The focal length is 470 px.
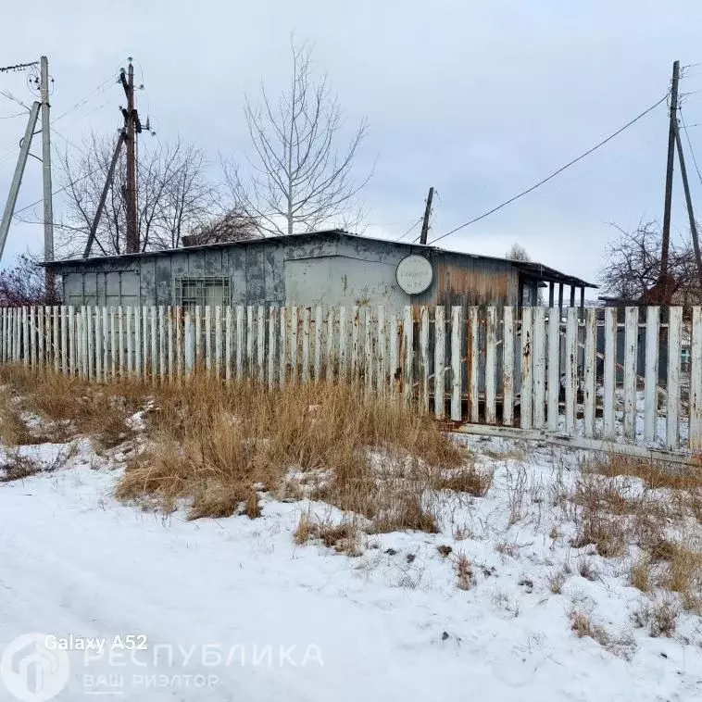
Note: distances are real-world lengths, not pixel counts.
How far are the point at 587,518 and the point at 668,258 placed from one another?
12.5m

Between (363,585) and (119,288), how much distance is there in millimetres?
10307

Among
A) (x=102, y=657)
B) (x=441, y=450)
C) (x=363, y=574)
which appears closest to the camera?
(x=102, y=657)

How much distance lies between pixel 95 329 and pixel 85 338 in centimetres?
39

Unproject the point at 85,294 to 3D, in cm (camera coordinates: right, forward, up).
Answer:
(-641, 1144, 138)

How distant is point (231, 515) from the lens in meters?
3.38

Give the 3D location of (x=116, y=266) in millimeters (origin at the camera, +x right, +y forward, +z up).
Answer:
(-5369, 10820, 1938)

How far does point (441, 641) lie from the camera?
212cm

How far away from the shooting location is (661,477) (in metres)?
4.08

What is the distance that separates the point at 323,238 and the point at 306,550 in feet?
21.7

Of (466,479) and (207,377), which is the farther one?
(207,377)

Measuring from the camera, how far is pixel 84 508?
3494mm

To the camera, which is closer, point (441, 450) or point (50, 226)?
point (441, 450)

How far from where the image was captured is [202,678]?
192cm

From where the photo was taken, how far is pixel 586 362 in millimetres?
5137

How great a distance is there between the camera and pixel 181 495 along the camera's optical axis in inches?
144

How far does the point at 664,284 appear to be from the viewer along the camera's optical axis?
12.3m

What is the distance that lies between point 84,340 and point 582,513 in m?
9.30

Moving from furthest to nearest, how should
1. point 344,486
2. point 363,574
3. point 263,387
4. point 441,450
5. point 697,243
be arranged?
point 697,243 → point 263,387 → point 441,450 → point 344,486 → point 363,574

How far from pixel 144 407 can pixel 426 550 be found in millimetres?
4722

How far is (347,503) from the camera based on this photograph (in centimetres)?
343

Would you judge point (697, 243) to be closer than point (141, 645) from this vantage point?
No

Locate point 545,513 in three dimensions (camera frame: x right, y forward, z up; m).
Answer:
(1.40, 3.40, -1.17)
